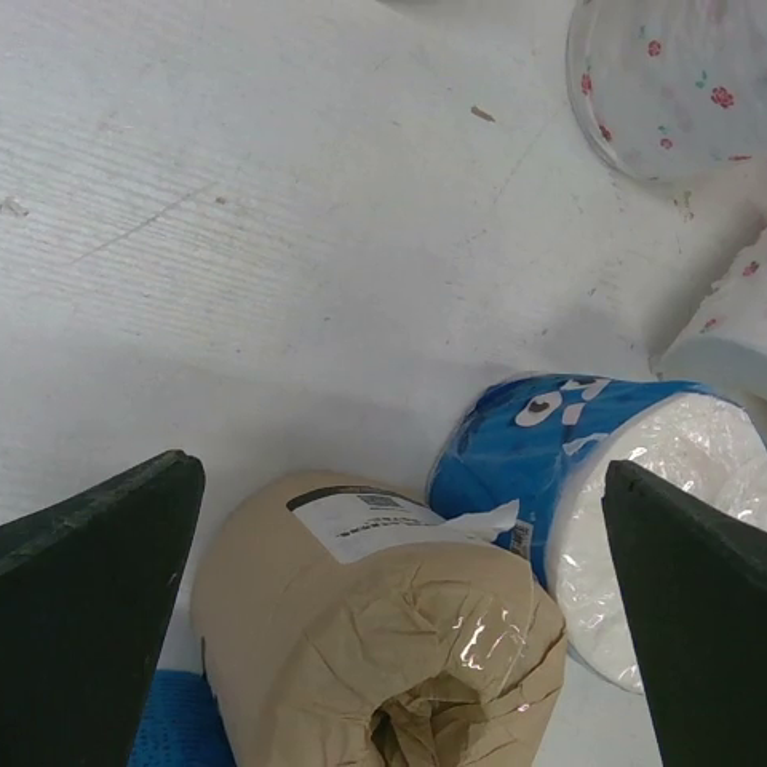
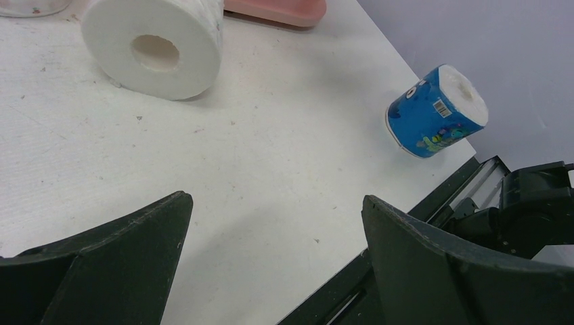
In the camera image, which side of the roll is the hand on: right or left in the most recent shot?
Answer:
Right.
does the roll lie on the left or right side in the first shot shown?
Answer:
Right.
